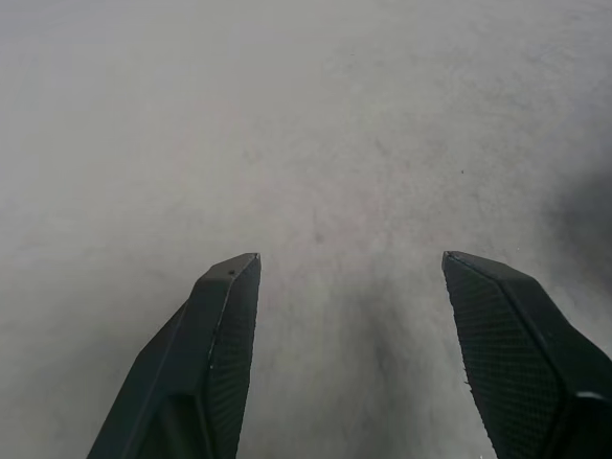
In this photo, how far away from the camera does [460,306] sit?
0.303 ft

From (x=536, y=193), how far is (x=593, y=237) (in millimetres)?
24

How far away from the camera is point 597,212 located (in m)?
0.14

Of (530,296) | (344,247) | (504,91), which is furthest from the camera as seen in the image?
(504,91)

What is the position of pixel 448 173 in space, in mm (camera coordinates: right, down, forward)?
(54, -22, 157)

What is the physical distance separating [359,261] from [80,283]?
9.0cm

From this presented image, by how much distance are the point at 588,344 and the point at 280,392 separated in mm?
73

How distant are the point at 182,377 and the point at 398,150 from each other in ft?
0.42

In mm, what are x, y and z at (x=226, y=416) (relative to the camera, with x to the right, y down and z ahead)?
(-14, 32, 70)

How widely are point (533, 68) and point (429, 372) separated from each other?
0.537 ft

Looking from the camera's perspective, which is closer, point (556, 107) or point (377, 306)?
point (377, 306)

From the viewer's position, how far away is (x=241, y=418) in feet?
0.26

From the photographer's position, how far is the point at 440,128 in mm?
172

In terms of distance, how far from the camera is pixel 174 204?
0.494ft

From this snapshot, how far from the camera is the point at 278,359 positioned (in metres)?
0.11

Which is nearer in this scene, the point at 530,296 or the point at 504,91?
the point at 530,296

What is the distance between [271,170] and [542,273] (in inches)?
3.95

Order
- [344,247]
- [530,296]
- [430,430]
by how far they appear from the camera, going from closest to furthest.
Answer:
1. [530,296]
2. [430,430]
3. [344,247]

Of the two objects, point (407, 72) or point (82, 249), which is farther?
point (407, 72)

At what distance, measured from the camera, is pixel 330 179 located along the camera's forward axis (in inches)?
6.16

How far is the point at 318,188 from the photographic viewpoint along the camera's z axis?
154 millimetres

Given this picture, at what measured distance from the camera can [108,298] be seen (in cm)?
12.8

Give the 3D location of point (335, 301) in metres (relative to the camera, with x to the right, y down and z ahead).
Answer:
(0.009, 0.022, 0.125)
